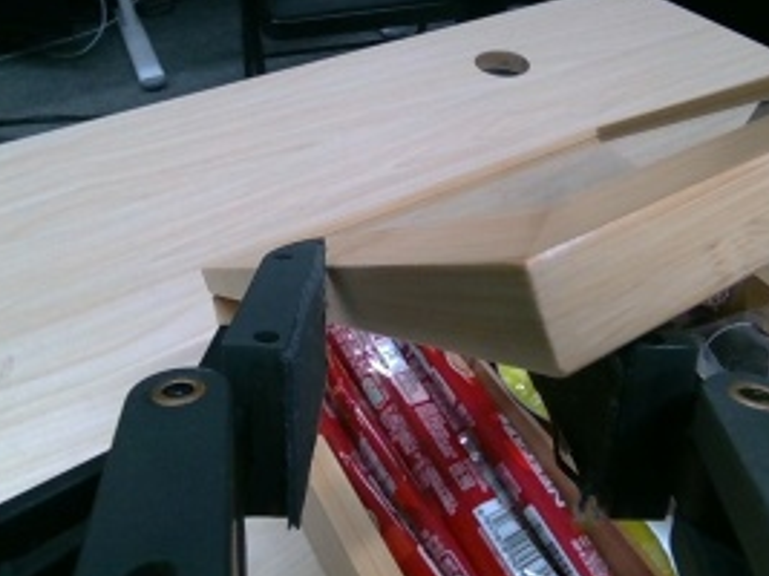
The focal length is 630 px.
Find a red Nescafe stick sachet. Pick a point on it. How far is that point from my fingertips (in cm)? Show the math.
Where the fingertips would meet: at (433, 303), depth: about 11.4 cm
Red Nescafe stick sachet: at (516, 571), depth: about 19.9 cm
Ahead = object depth - fingertip depth = 19.9 - 11.4 = 8.5 cm
Right of the fingertips: about 3.4 cm
Down from the fingertips: about 9.1 cm
Total distance = sqrt(ahead^2 + right^2 + down^2) = sqrt(8.5^2 + 3.4^2 + 9.1^2) = 12.9 cm
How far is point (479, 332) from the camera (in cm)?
8.2
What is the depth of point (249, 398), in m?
0.076
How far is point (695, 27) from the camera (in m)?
0.635
